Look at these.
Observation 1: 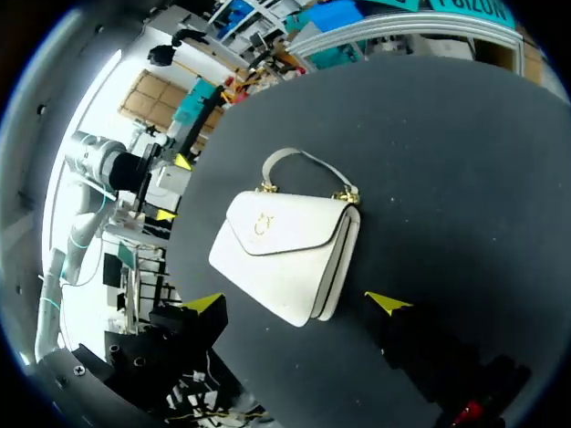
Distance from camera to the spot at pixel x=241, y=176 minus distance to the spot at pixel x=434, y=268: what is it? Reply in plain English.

Roughly 11.0 inches.

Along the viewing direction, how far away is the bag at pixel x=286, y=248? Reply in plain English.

About 7.7 inches.

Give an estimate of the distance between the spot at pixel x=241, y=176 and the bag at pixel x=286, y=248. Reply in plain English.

About 10.9 inches apart.

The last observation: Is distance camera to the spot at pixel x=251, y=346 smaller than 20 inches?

yes

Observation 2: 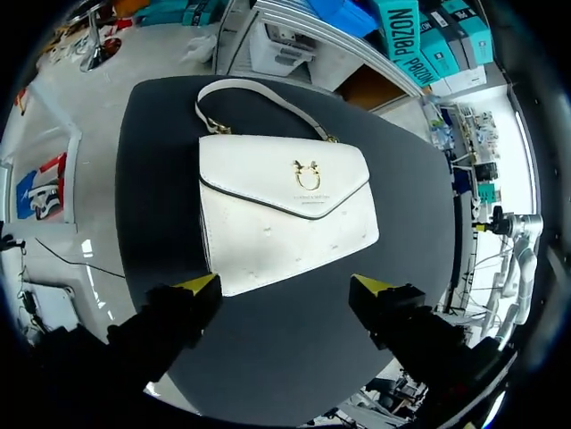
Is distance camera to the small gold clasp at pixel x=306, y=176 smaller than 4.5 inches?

no

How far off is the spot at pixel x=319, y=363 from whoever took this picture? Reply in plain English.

9.5 inches, roughly.

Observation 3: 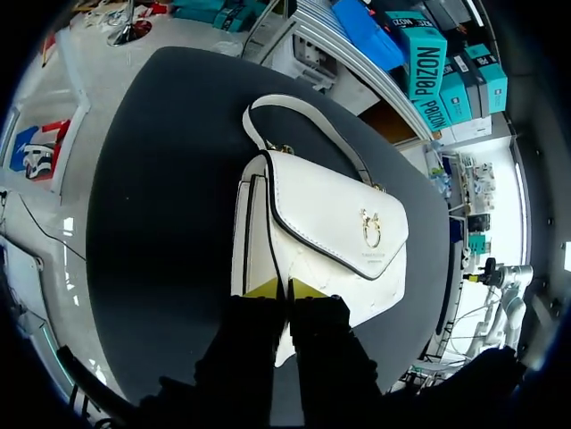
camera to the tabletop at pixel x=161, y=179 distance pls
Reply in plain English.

4.7 inches from the camera.

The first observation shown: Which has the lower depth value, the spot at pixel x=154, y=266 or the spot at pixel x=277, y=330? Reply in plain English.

The spot at pixel x=277, y=330 is closest.

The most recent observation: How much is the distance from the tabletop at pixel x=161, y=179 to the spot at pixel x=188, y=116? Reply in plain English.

Estimated: 2.4 inches.

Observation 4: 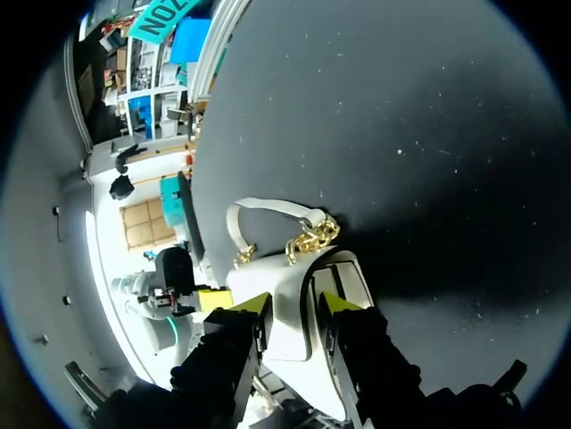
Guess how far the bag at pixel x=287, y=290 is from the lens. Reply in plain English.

That's 4.4 inches.

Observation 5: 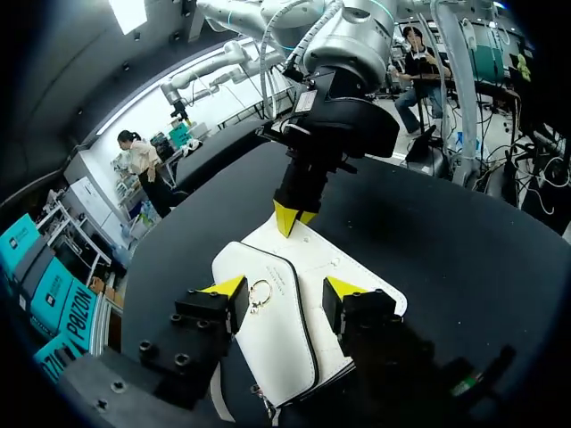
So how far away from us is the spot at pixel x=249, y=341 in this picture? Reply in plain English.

Roughly 5.3 inches from the viewpoint.

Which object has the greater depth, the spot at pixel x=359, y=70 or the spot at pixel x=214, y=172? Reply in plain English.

The farther one is the spot at pixel x=214, y=172.

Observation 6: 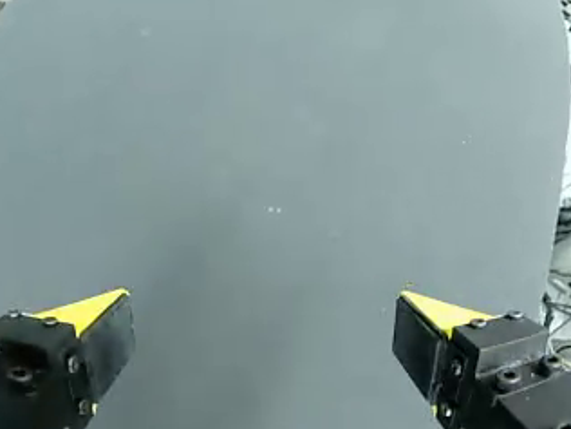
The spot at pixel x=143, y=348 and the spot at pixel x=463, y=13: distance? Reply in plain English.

About 19.7 inches.

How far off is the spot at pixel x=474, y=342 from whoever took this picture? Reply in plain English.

Around 2.9 inches.

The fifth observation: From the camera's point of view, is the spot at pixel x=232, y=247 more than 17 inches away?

no

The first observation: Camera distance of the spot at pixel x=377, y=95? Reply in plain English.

Its depth is about 9.8 inches.

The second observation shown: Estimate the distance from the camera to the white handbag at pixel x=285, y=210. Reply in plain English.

About 6.1 inches.

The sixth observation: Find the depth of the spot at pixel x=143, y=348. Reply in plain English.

Maybe 11.0 inches.

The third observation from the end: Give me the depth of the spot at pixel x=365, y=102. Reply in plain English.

About 3.4 inches.

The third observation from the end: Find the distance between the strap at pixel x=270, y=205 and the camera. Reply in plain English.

7.3 inches from the camera.

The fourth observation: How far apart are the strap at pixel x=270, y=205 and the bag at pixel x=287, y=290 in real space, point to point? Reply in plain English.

It's about 3.8 inches.

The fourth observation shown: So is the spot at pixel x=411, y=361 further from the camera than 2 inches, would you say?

yes

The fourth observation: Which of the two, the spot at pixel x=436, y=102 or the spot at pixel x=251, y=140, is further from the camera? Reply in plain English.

The spot at pixel x=251, y=140 lies farther out.

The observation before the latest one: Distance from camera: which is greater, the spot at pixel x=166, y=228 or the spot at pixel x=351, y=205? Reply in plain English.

Farther: the spot at pixel x=166, y=228

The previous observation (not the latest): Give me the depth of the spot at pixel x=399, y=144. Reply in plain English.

64.2 inches, roughly.

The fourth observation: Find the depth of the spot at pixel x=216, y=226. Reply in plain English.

Maybe 16.3 inches.

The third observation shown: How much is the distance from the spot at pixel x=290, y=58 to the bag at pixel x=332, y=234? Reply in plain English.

~37.9 inches

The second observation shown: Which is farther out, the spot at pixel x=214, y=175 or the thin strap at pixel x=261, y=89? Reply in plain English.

The thin strap at pixel x=261, y=89, I'd say.

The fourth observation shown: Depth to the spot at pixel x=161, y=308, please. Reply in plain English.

The depth is 9.3 inches.

